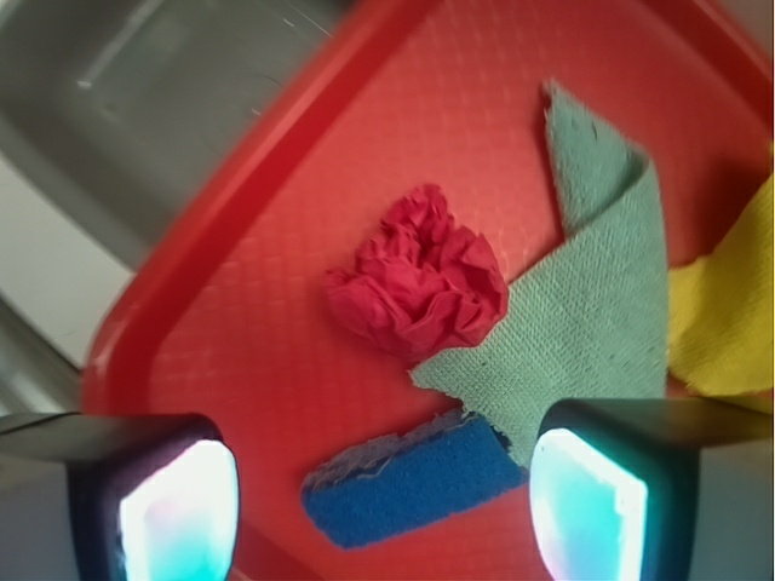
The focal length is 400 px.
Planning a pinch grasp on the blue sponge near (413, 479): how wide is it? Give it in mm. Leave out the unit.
33

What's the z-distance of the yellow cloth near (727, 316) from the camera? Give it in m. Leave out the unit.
0.141

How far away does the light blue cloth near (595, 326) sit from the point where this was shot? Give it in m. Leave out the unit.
0.150

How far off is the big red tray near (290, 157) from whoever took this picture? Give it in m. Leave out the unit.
0.152

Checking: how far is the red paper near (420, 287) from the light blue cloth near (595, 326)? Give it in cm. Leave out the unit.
7.6

